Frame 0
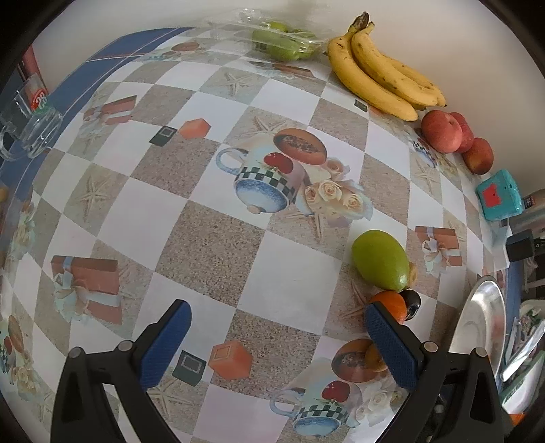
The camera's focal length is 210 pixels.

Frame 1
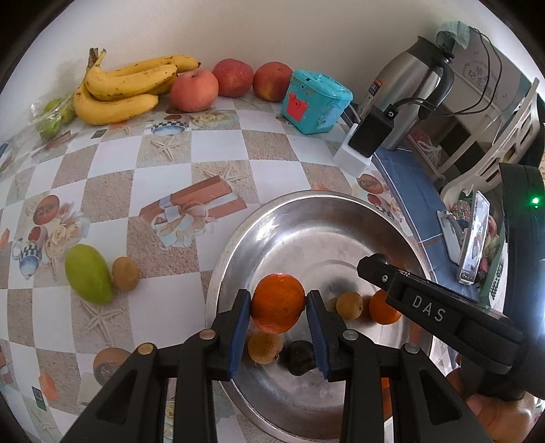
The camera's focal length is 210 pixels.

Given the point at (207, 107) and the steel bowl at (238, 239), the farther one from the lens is the point at (207, 107).
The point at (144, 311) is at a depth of 13.5 centimetres.
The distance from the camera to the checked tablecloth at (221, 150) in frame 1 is 22.6 centimetres.
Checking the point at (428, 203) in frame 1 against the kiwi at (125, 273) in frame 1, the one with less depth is the kiwi at (125, 273) in frame 1.
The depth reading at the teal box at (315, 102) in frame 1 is 23.7 centimetres.
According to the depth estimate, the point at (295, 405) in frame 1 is 13.1 centimetres from the camera.
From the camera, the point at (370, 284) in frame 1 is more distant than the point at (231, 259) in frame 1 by 6.2 centimetres.
